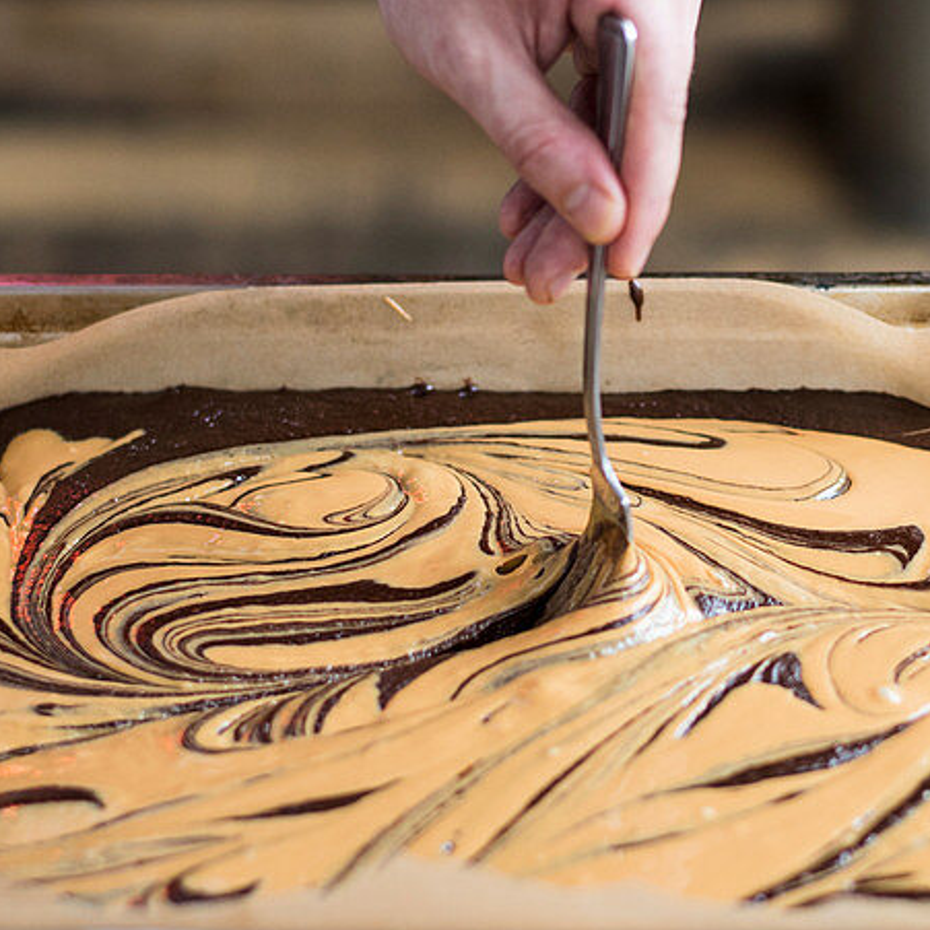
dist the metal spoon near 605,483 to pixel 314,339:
5 in
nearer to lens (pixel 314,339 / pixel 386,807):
Pixel 386,807
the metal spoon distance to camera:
35 in
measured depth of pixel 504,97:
35 in
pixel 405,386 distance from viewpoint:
39 in
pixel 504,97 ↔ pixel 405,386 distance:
5 in
